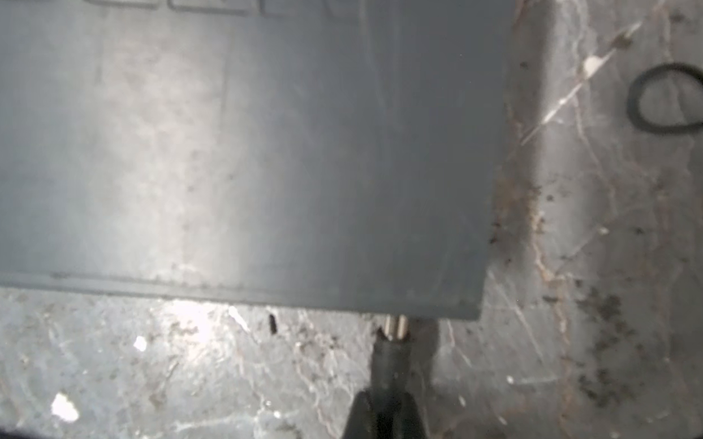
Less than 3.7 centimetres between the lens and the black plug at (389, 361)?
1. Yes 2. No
2
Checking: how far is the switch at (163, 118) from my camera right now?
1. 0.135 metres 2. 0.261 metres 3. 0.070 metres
3
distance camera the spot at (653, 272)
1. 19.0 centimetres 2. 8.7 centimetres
2
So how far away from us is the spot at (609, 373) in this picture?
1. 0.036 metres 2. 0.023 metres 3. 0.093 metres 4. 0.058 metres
3
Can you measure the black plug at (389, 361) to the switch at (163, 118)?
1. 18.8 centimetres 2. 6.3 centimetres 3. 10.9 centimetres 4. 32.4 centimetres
2
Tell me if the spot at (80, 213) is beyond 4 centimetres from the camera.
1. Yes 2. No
1
